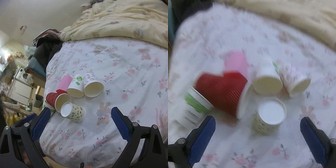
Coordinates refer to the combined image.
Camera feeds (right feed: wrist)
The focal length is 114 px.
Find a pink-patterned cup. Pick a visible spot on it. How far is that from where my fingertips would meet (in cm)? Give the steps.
Where the fingertips would meet: pixel (257, 116), depth ≈ 13.1 cm
Pink-patterned cup: pixel (295, 82), depth ≈ 25.3 cm
Forward = object depth − fingertip depth = 25.3 − 13.1 = 12.2 cm
Right of the fingertips ≈ 8.9 cm
Down from the fingertips ≈ -4.4 cm
Total distance = √(forward² + right² + down²) = √(12.2² + 8.9² + (-4.4)²) = 15.7 cm
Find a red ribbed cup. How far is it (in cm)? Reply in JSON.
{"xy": [224, 93], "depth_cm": 21.4}
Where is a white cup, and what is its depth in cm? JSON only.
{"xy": [267, 81], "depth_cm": 26.1}
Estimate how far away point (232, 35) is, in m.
0.426
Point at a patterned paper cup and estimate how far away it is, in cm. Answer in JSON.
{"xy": [268, 117], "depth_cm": 19.9}
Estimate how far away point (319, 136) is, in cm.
7.3
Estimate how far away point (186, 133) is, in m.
0.216
